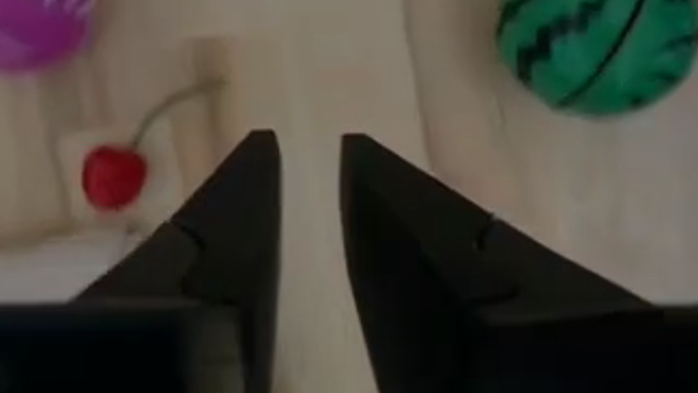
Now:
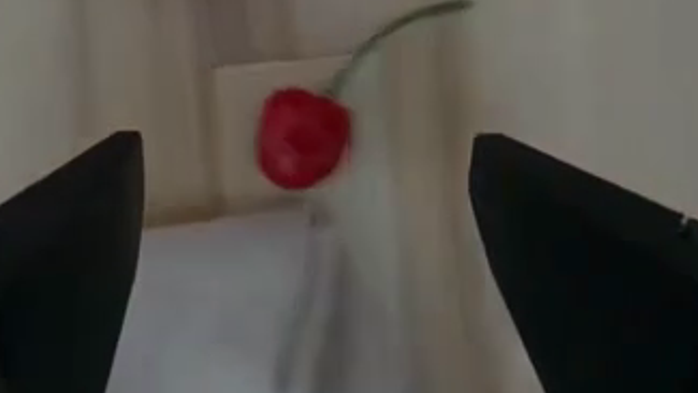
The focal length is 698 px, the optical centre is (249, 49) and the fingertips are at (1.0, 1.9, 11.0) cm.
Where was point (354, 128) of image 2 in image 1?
[150, 167]
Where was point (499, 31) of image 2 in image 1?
[245, 95]
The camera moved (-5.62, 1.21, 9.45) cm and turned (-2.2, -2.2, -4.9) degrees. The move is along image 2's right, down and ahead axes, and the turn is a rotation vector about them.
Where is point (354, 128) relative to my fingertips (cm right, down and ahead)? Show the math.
Match in image 1: (150, 167)
Lens distortion: small
Without the rotation = (150, 167) rotated by (2.2, 2.2, 4.9) degrees = (169, 131)
Disparity in x = 169 - 354 = -185 px
Pixels from centre = 169 - 249 = -80 px
Depth = (focal length · move right - pixels from centre · move ahead) / disparity = (698 · (-5.62) - (-80) · 9.45) / (-185) = (-3922.76 - (-756)) / (-185) = -3166.76 / (-185) = 17.1 cm
Right of the camera = (x - centre x) · depth / focal length = (354 - 249) · 17.1 / 698 = 2.6 cm
Down from the camera = (y - centre y) · depth / focal length = (128 - 49) · 17.1 / 698 = 1.9 cm
From the fingertips = (right, down, depth) - fingertips = (2.6, 1.9, 17.1) - (1.0, 1.9, 11.0) = (1.6, 0.0, 6.1) cm
Would closing now pinch that exact spot? no
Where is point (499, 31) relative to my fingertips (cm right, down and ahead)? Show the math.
Match in image 1: (245, 95)
Lens distortion: small
Without the rotation = (245, 95) rotated by (2.2, 2.2, 4.9) degrees = (269, 69)
Disparity in x = 269 - 499 = -230 px
Pixels from centre = 269 - 249 = 20 px
Depth = (focal length · move right - pixels from centre · move ahead) / disparity = (698 · (-5.62) - 20 · 9.45) / (-230) = (-3922.76 - 189) / (-230) = -4111.76 / (-230) = 17.9 cm
Right of the camera = (x - centre x) · depth / focal length = (499 - 249) · 17.9 / 698 = 6.4 cm
Down from the camera = (y - centre y) · depth / focal length = (31 - 49) · 17.9 / 698 = -0.5 cm
From the fingertips = (right, down, depth) - fingertips = (6.4, -0.5, 17.9) - (1.0, 1.9, 11.0) = (5.4, -2.4, 6.9) cm
Would closing now pinch that exact spot? no
